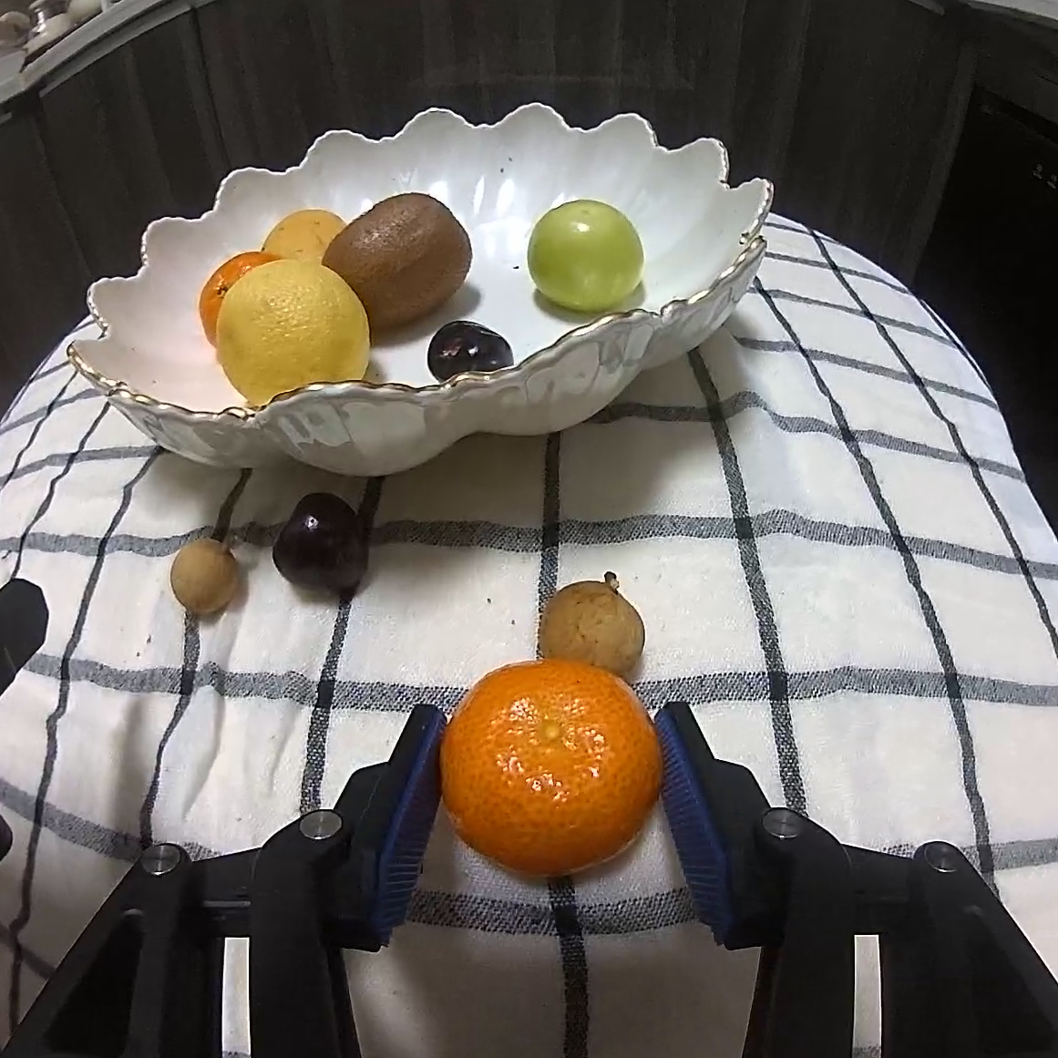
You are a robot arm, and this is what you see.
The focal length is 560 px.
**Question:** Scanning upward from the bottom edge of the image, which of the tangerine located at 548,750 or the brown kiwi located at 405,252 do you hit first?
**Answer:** the tangerine

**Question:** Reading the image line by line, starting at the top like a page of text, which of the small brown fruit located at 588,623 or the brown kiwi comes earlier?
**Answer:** the brown kiwi

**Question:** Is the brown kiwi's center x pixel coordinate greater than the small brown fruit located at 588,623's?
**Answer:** no

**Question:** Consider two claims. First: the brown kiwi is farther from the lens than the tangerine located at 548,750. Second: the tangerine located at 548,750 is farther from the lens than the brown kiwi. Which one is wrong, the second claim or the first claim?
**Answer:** the second claim

